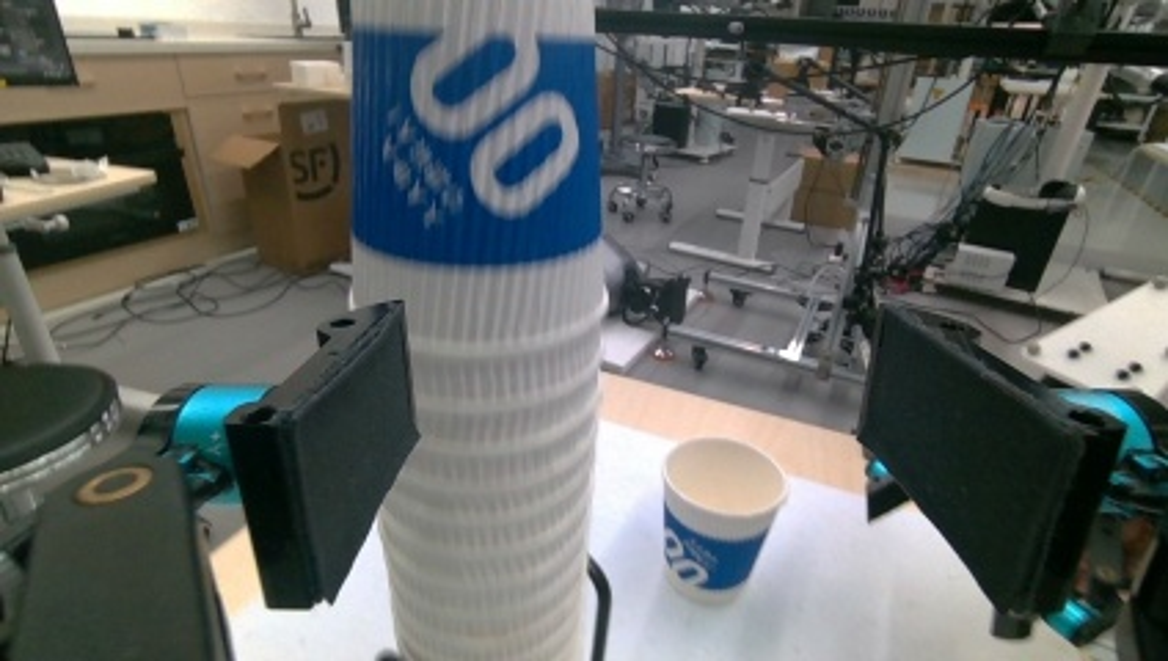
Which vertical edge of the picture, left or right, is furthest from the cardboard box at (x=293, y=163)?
Right
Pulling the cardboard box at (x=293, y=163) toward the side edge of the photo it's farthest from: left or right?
Right
